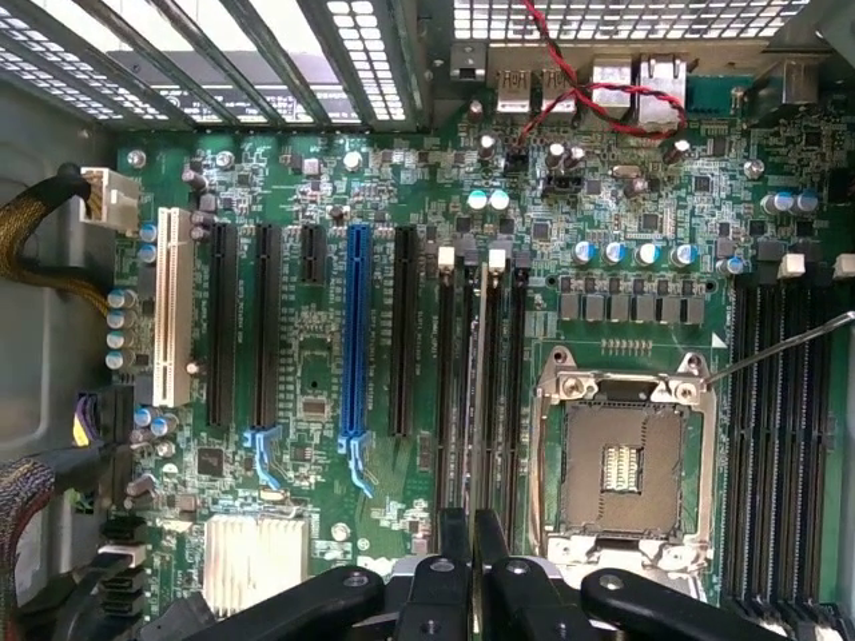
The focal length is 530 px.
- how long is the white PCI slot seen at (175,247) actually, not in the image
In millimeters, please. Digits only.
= 85
